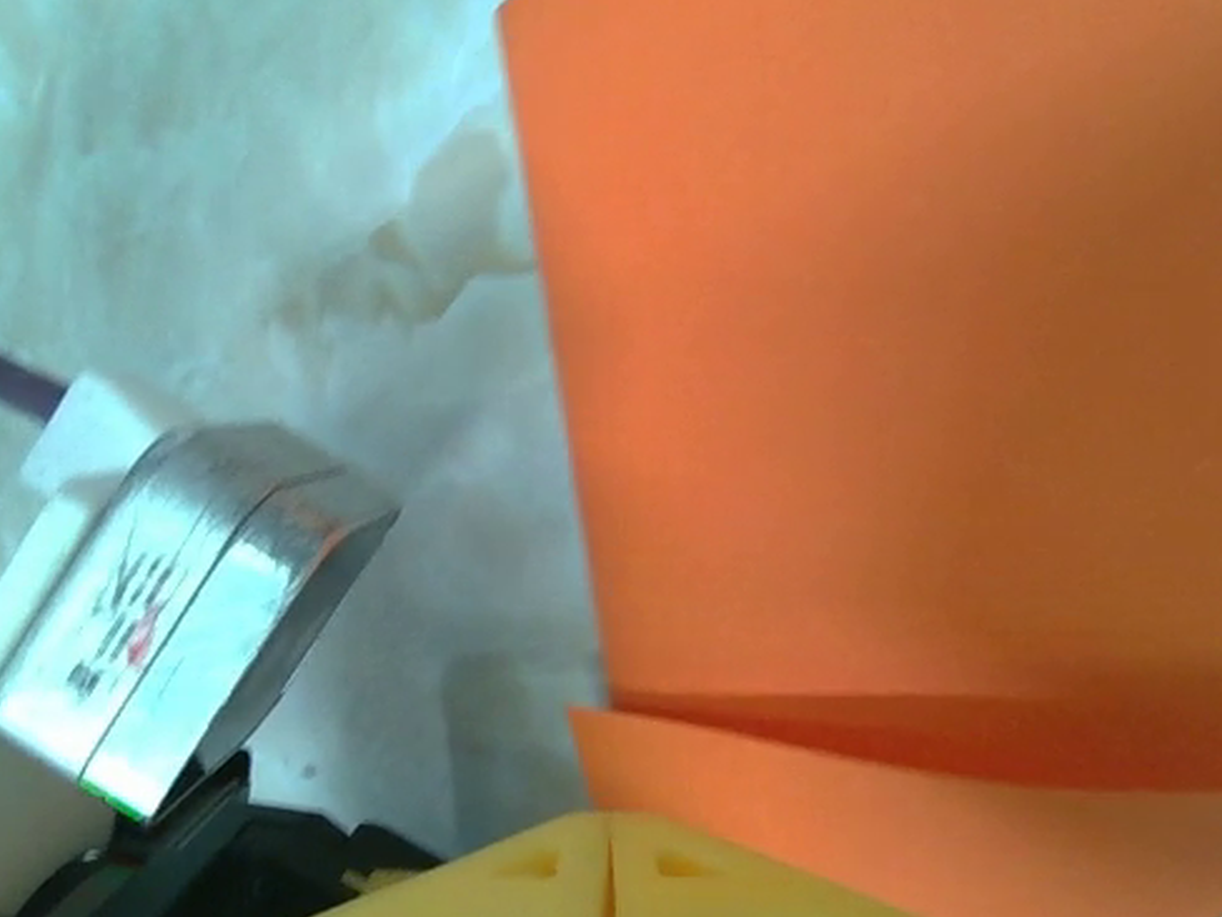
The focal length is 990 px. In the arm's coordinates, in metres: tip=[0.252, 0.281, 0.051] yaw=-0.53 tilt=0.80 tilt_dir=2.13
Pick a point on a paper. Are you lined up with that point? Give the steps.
Paper: at (985, 326)
Where the gripper would land, going straight down: (842, 736)
Error right in the picture ~ 0.017 m
Error up in the picture ~ 0.052 m
Picture right, in the arm's axes = (cos(yaw), sin(yaw)) = (cos(-0.53), sin(-0.53)) = (0.863, -0.506)
Picture up, in the arm's axes = (-sin(yaw), cos(yaw)) = (0.506, 0.863)
Move = error right * picture right + error up * picture up = 0.017 * (0.863, -0.506) + 0.052 * (0.506, 0.863) = (0.041, 0.036) m
New position = tip + move = (0.252, 0.281) + (0.041, 0.036) = (0.293, 0.317) m
Length of the move = sqrt(0.041**2 + 0.036**2) = 0.055 m
Lined up (within 0.02 m)? 0.055 >= 0.02, so no
